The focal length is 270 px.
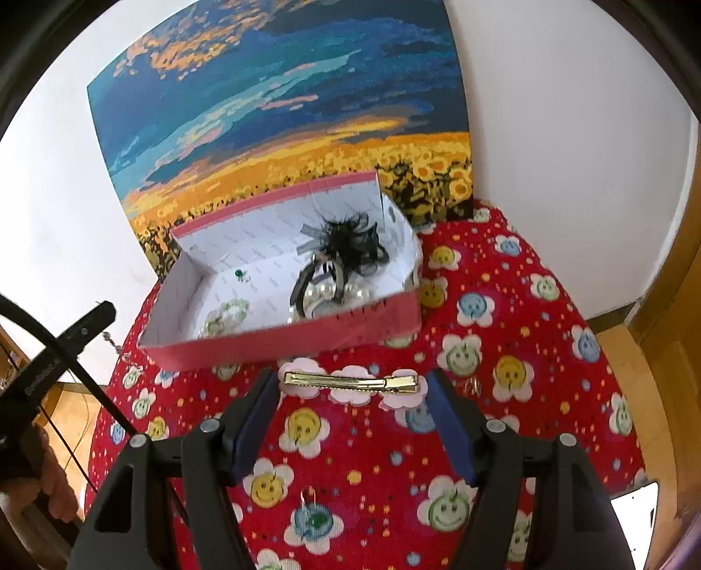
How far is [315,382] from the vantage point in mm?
112

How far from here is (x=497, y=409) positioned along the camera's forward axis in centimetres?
15.9

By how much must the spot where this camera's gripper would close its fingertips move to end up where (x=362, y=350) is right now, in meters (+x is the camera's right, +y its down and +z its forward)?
(0.008, 0.002, 0.087)

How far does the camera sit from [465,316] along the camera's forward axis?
0.716 ft

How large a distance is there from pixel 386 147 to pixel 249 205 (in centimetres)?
17.0

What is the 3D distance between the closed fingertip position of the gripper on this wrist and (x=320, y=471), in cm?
8.4

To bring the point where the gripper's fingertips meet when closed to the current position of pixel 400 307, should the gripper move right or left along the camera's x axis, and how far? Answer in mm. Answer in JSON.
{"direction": "right", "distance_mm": 34}

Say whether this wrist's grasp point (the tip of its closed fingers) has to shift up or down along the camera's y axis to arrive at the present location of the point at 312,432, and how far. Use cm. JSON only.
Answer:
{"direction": "down", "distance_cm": 5.6}

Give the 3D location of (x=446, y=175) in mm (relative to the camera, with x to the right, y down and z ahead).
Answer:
(114, -155, 285)

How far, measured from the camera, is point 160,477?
5.2cm

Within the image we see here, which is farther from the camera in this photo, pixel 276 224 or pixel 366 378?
pixel 276 224

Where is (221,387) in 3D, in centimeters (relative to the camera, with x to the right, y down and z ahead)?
(-11.8, 7.6, 21.6)

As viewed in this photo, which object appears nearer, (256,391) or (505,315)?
(256,391)

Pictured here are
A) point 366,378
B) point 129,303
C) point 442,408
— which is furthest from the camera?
point 129,303

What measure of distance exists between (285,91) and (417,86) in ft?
0.470

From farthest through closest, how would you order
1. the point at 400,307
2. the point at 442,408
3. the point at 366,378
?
the point at 400,307 > the point at 366,378 > the point at 442,408

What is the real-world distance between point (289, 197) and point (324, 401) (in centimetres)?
21.7

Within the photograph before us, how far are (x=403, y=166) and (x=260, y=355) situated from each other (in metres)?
0.253

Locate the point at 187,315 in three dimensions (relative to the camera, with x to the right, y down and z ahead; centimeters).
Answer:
(-20.8, 1.5, 29.5)

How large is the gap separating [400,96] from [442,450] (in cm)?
33.0

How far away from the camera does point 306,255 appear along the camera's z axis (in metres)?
0.320

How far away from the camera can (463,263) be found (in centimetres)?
26.2

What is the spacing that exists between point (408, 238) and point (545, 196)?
1.015 feet

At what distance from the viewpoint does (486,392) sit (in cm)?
16.9

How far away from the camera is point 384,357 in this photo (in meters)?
0.209

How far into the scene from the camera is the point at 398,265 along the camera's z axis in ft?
0.912

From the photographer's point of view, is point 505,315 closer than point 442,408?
No
